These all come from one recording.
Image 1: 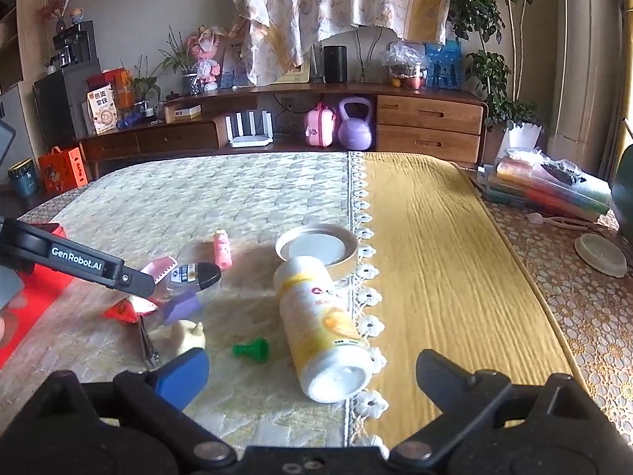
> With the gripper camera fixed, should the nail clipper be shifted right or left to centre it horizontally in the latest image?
Right.
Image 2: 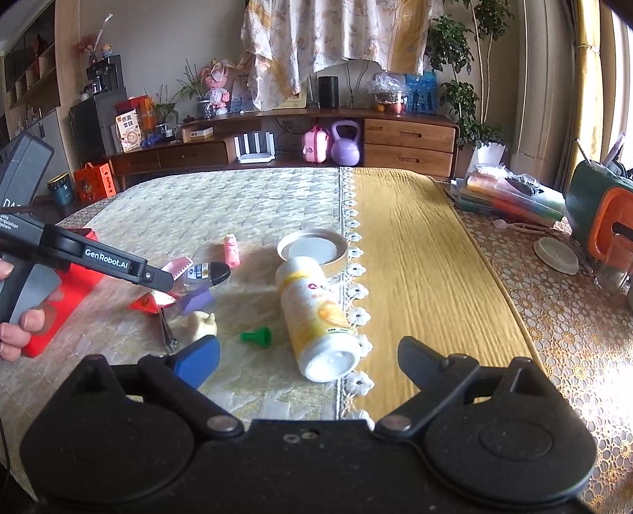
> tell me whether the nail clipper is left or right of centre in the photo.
Left.
